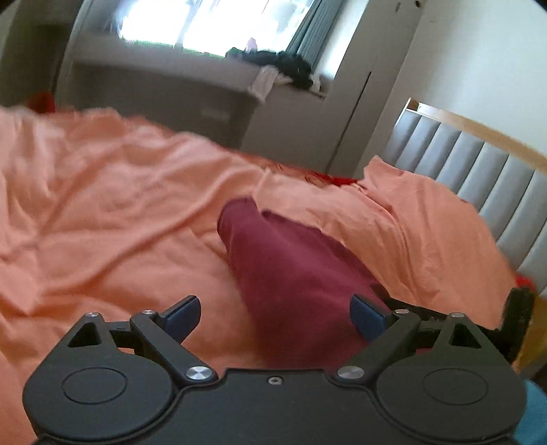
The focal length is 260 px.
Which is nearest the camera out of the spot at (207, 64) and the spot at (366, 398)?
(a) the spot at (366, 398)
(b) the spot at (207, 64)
(a) the spot at (366, 398)
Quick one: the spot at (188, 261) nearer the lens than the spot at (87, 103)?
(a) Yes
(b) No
(a) Yes
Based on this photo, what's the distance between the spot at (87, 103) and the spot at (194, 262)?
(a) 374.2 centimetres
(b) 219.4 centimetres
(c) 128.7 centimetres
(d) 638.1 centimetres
(b) 219.4 centimetres
